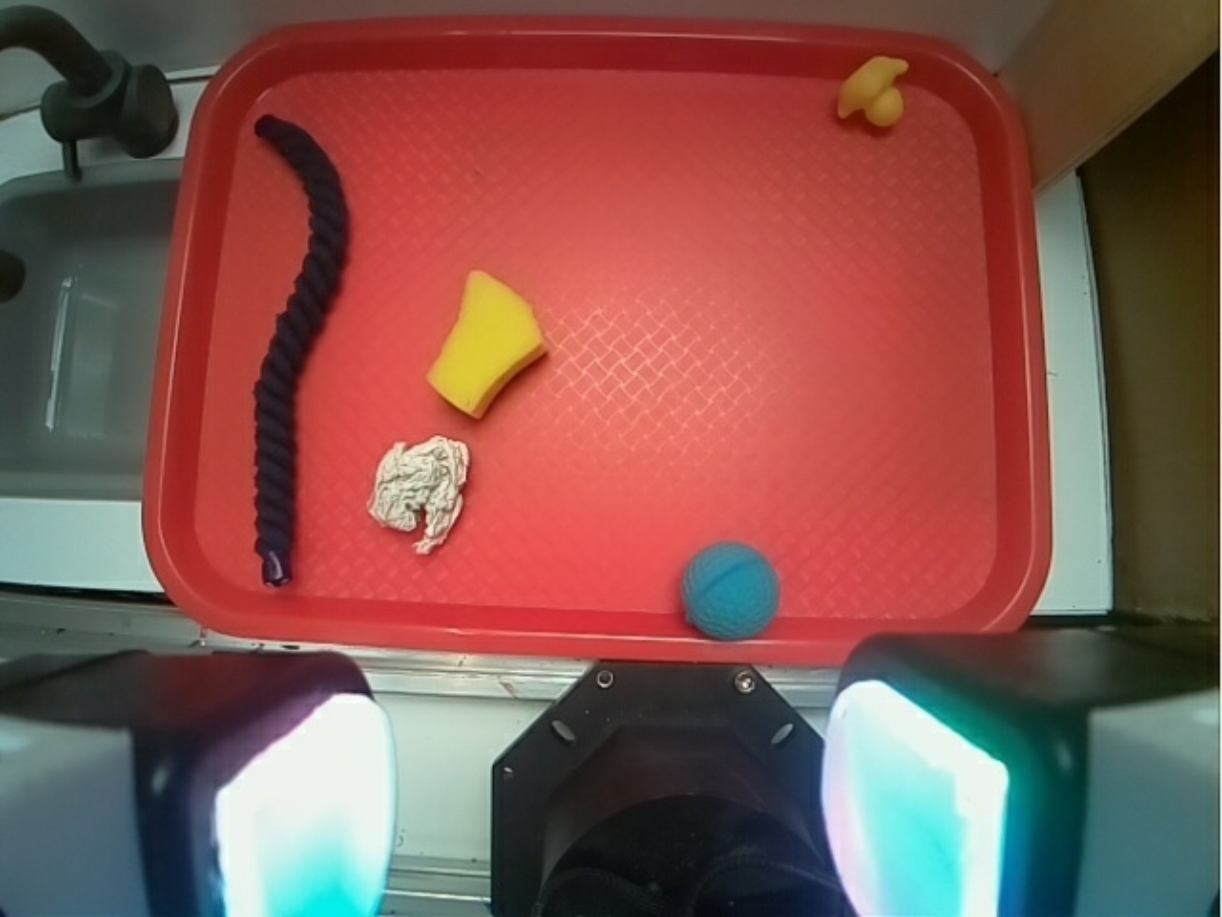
Does hugging the right side of the frame give less or more clearance from the yellow duck at (875, 92) than hugging the left side?
=> less
As a diptych made by cutting this image in two, which panel shows the crumpled white paper at (422, 490), right or left?
=> left
Consider two statements: the light-blue ball at (732, 589) is to the right of the yellow sponge at (482, 342), and the light-blue ball at (732, 589) is to the left of the yellow sponge at (482, 342). Which statement holds, the second claim or the first claim?
=> the first claim
Is the list [the light-blue ball at (732, 589), the yellow sponge at (482, 342)] already sorted by image x from largest to smallest, with x growing rightward?
=> yes
